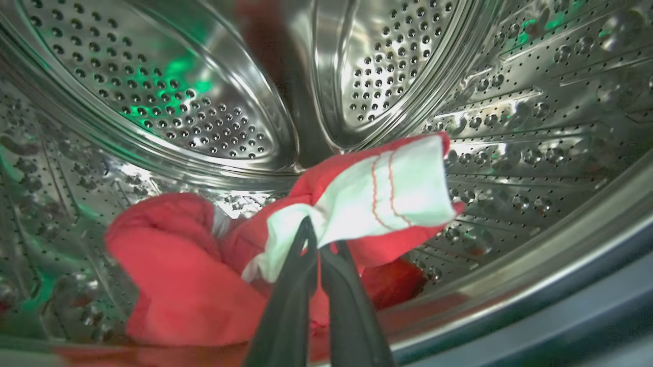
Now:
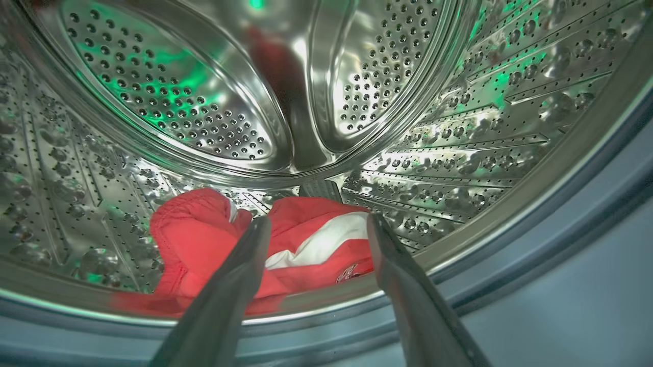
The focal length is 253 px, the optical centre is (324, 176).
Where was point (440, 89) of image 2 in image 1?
[464, 71]
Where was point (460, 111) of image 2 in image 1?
[492, 95]
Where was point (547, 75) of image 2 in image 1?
[607, 49]
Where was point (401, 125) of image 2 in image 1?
[418, 113]
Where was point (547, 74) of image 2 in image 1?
[606, 47]
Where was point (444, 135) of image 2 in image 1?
[472, 125]
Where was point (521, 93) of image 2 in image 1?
[572, 72]
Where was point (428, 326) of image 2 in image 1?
on the gripper
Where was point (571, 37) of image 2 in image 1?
[635, 3]
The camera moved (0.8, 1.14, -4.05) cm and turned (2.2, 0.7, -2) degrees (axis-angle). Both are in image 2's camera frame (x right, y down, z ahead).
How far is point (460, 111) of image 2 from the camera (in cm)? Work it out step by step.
Match in image 1: (492, 95)
Lens distortion: small
With the camera's turn undone = (492, 95) rotated by (-2.2, -0.7, 2) degrees = (488, 112)
Parallax in x = 488 - 460 = 28 px
Pixels from centre = 488 - 324 = 164 px
Depth = (focal length * move right - pixels from centre * move ahead) / parallax = (253 * 0.8 - 164 * (-4.05)) / 28 = (202.4 - (-664.2)) / 28 = 866.6 / 28 = 30.9 cm
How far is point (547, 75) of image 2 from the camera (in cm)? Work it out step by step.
Match in image 1: (607, 49)
Lens distortion: too large to triangulate
Depth by eye: about 22.1 cm
